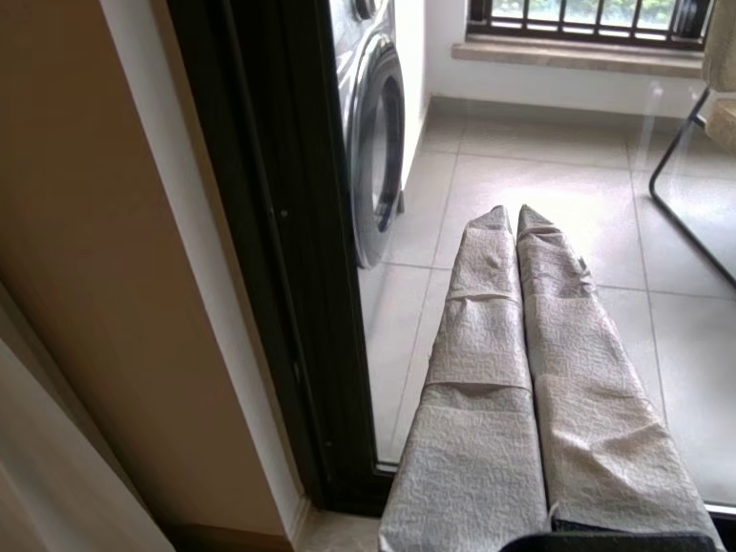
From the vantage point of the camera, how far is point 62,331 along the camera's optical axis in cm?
78.7

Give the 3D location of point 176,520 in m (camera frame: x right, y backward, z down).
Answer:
(-0.316, -1.121, 0.416)

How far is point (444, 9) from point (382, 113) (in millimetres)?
902

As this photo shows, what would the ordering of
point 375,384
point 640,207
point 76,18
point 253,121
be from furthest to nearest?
point 640,207, point 375,384, point 253,121, point 76,18

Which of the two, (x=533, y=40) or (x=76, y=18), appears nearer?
(x=76, y=18)

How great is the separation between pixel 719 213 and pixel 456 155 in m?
0.852

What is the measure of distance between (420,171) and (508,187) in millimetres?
288

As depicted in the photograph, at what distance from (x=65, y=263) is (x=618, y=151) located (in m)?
1.819

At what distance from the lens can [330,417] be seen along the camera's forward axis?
106.5 centimetres

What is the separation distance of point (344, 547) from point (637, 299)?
96.9 cm

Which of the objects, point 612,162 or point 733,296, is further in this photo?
point 612,162

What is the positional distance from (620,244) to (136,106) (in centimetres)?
150.1

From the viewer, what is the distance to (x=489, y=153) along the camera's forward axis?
6.737 ft

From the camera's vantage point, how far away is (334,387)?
100.5cm

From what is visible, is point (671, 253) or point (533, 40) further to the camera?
point (533, 40)

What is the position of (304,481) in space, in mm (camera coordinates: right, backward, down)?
(-105, -1148, 370)

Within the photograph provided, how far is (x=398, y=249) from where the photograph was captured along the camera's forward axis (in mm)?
1761

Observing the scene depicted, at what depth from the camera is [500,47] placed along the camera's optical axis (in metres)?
2.076

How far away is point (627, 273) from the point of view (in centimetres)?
164.0

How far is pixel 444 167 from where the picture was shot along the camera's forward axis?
2013 millimetres

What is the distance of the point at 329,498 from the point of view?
1.193m

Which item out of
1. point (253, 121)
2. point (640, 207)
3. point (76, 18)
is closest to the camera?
point (76, 18)

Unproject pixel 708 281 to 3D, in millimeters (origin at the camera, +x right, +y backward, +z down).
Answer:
(947, -1599, 17)
